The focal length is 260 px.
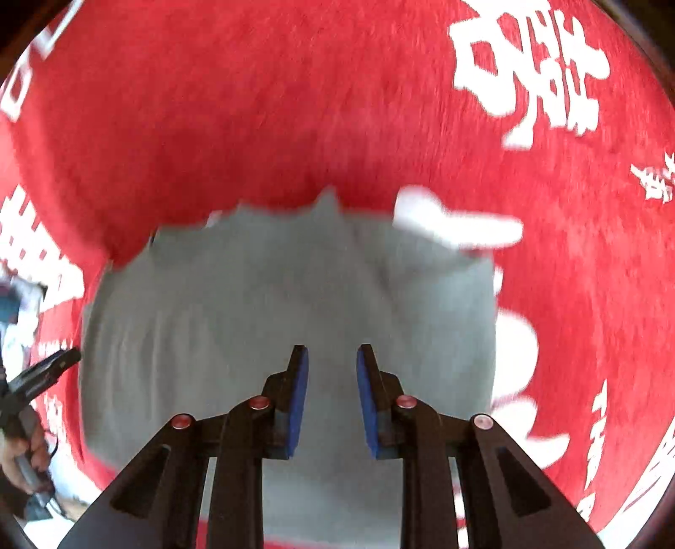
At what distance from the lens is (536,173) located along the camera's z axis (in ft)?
0.601

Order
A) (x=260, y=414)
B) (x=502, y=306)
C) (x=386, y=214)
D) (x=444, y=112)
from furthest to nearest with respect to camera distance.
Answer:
(x=386, y=214)
(x=502, y=306)
(x=444, y=112)
(x=260, y=414)

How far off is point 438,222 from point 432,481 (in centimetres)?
20.7

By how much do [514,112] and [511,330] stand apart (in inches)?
6.81

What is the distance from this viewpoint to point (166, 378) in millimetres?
217

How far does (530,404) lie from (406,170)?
0.748 ft

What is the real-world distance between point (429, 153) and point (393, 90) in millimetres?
73

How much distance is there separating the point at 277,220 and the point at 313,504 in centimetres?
25.0

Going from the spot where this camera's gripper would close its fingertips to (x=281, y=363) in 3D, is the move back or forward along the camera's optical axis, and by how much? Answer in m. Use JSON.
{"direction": "forward", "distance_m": 0.066}

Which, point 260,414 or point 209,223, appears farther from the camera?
point 209,223

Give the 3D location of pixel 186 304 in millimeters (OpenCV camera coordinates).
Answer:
(-147, 16, 235)

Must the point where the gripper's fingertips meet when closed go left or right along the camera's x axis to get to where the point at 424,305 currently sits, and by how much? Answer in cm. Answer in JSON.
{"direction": "right", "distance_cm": 6.7}

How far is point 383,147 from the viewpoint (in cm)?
18.6

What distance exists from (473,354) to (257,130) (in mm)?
229

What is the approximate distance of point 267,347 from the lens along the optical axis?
20.2 cm

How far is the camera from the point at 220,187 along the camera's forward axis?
0.719 feet

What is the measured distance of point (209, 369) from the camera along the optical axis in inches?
8.21

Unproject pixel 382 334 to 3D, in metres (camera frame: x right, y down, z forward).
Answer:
(0.037, 0.034, 0.184)

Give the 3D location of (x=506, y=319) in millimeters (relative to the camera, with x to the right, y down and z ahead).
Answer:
(138, 25, 171)

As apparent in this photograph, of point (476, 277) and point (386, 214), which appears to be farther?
point (386, 214)

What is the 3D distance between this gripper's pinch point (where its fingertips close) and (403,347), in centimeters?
7.0

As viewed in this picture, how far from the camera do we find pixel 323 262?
0.694 ft

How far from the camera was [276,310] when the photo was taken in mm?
210

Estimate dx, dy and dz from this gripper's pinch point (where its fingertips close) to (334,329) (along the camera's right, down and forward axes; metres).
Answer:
(0.001, -0.006, 0.065)

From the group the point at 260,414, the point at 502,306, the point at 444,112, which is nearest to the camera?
the point at 260,414

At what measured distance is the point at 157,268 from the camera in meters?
0.257

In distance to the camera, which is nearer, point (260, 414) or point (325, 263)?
point (260, 414)
